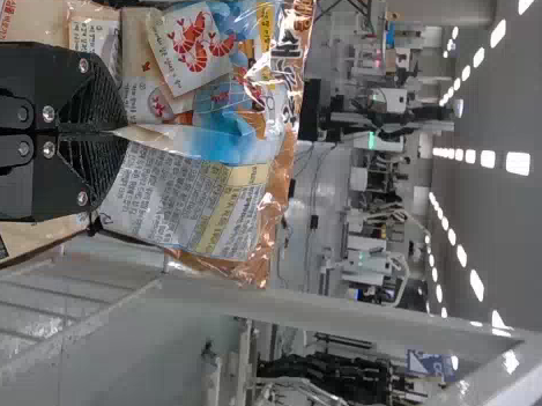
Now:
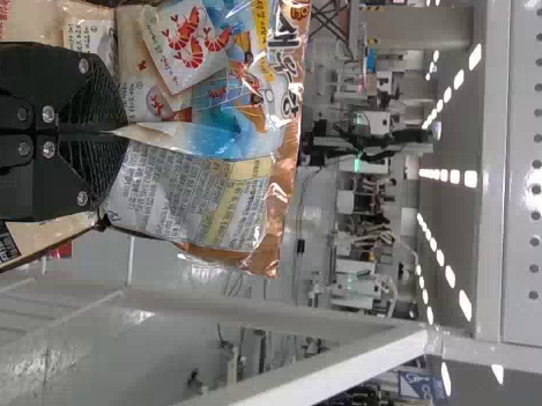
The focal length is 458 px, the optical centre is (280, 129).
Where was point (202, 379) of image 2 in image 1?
[216, 351]
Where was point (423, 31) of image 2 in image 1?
[443, 7]
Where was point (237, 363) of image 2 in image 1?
[250, 335]
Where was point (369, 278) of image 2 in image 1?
[381, 255]
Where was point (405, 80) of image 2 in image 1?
[422, 57]
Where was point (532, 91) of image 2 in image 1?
out of view
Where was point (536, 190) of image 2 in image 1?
out of view
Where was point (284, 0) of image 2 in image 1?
moved
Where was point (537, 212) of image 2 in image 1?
out of view
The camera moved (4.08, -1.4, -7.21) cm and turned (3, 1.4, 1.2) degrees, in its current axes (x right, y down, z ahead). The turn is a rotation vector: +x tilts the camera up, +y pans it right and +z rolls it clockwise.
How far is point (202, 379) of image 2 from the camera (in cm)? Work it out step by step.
Same point in image 1: (216, 351)
Lens distortion: small
Corrected for the turn = (216, 351) rotated by (-3, -1.4, -1.2) degrees = (208, 384)
Disparity in x = 208 - 202 = 6 px, too small to triangulate
Estimated depth: about 293.5 cm
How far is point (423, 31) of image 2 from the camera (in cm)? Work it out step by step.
Same point in image 1: (443, 7)
Lens distortion: small
Corrected for the turn = (443, 7) rotated by (-3, -1.4, -1.2) degrees = (426, 30)
Disparity in x = 426 - 423 = 3 px, too small to triangulate
Estimated depth: about 588.3 cm
